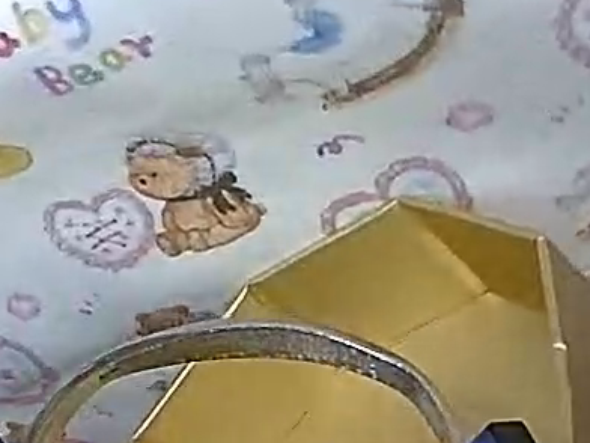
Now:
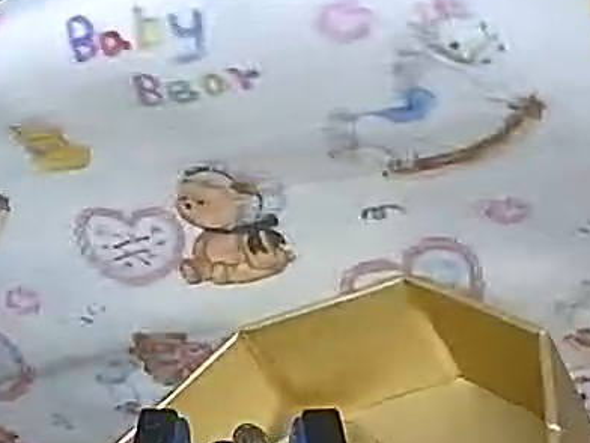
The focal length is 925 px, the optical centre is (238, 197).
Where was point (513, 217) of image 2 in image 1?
[476, 122]
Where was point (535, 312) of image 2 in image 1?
[531, 216]
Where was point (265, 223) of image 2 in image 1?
[224, 182]
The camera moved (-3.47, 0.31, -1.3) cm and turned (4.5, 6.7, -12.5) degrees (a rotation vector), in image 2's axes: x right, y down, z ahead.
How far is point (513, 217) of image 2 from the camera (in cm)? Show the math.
In image 1: (476, 122)
Lens distortion: too large to triangulate
Estimated depth ≈ 20.5 cm
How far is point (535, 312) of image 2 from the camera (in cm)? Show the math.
In image 1: (531, 216)
Lens distortion: too large to triangulate
Estimated depth ≈ 22.4 cm
